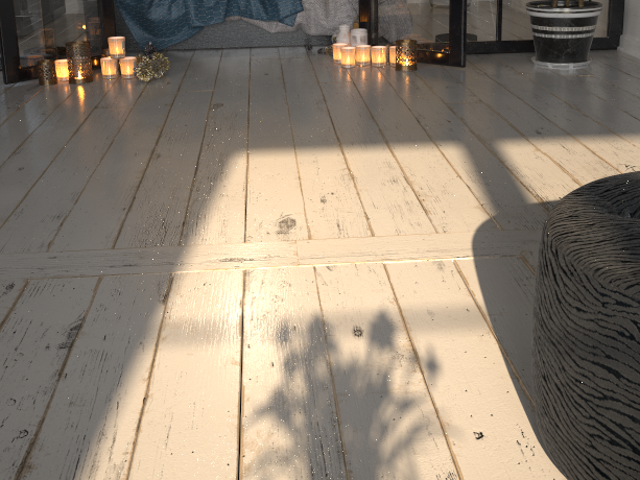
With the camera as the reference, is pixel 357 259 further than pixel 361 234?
No

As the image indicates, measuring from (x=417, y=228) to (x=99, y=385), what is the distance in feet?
3.19

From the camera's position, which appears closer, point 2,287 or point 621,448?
point 621,448

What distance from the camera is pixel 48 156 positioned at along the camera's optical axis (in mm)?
3051

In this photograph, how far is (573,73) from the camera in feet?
13.9

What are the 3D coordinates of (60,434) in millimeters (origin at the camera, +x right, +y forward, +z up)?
(-403, 1468, -300)

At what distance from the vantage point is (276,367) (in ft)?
5.41

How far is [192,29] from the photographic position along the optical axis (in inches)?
199

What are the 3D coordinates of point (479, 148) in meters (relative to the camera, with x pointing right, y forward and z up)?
(0.52, 3.01, 0.30)

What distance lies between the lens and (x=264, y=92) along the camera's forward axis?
398 cm

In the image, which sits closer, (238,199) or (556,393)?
(556,393)

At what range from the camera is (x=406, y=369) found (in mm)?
1630

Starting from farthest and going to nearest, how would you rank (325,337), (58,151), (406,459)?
1. (58,151)
2. (325,337)
3. (406,459)

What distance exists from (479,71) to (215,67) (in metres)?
1.32

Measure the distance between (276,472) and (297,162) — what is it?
164 centimetres

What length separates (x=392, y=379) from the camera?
5.25 feet

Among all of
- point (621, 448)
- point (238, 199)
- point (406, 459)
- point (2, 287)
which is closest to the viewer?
point (621, 448)

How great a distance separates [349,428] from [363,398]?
94mm

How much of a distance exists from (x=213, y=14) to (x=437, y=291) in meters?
3.41

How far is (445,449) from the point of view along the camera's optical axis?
1.40 meters

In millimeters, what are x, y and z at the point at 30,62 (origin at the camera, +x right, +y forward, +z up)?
(-1369, 4320, 842)

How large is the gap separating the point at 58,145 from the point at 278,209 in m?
1.09

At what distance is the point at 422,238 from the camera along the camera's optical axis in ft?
7.32
